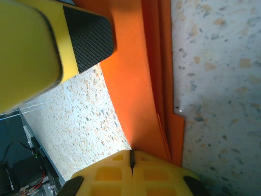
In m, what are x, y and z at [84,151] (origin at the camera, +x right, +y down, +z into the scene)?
(-0.048, 0.053, 0.164)

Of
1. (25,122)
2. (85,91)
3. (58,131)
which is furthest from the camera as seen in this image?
(25,122)

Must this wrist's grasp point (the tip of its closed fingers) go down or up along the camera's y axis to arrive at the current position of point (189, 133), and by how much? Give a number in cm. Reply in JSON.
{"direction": "up", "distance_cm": 2.1}

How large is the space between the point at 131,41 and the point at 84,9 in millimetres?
24

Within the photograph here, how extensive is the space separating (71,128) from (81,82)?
7.4 centimetres

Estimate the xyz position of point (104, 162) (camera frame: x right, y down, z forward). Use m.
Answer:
(-0.012, 0.029, 0.073)

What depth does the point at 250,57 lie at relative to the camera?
4.1cm

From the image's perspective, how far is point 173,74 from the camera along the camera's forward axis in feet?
0.197

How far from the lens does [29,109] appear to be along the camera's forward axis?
39.5 cm

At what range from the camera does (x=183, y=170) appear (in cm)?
6.5

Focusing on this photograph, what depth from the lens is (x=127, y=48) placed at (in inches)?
2.63

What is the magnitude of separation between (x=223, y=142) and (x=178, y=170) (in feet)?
0.074

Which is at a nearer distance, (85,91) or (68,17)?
(68,17)

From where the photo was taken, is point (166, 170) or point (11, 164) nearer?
point (166, 170)

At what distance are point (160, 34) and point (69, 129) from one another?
159 mm

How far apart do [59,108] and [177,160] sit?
0.157 meters

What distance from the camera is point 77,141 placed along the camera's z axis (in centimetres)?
17.5

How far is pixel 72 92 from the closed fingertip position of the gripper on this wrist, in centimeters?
8.3

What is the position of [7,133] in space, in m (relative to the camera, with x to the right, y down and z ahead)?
(-0.491, 0.135, 0.628)

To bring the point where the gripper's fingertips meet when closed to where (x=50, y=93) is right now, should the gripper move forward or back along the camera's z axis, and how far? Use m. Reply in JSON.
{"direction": "forward", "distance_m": 0.104}

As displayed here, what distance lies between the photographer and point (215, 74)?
49 mm

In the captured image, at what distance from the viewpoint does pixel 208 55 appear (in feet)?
0.160

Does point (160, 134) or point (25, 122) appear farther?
point (25, 122)

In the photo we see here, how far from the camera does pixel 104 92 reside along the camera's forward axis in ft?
0.331

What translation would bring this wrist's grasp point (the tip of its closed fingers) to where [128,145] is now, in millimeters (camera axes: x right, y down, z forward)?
(-3, -6, 5)

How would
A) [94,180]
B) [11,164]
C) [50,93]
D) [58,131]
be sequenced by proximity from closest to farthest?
[94,180], [50,93], [58,131], [11,164]

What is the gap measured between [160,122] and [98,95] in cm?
5.4
